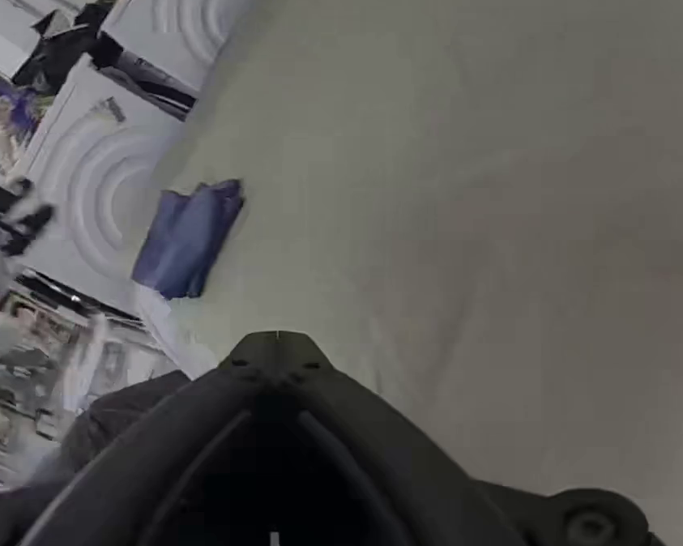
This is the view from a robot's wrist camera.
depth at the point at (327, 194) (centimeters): 44
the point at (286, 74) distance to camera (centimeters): 65
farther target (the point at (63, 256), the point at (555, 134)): point at (63, 256)
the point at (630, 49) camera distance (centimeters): 22
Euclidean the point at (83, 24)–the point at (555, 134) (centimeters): 151
